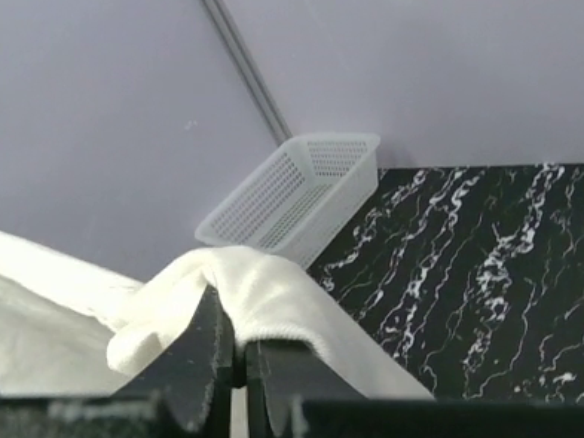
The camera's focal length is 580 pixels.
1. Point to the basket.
(x=293, y=195)
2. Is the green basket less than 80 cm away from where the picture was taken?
This photo doesn't show any green basket.
